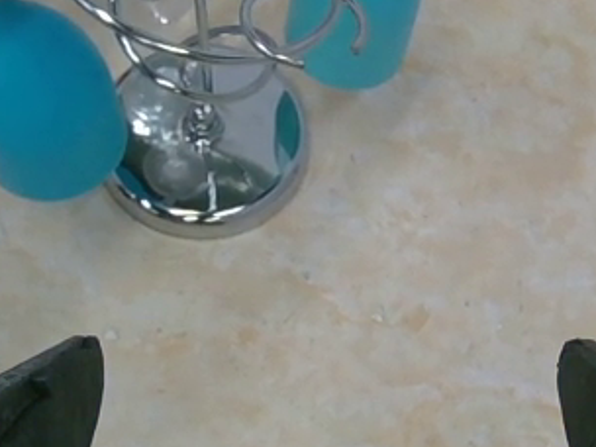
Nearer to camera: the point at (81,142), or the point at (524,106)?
The point at (81,142).
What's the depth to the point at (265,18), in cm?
Roughly 60.0 cm.
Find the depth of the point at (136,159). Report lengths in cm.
Roughly 52.4 cm.
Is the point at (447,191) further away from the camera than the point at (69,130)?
Yes.
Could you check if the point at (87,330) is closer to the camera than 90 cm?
Yes.
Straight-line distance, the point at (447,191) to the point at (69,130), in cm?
Roughly 27.1 cm.
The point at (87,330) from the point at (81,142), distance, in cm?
Roughly 13.7 cm.
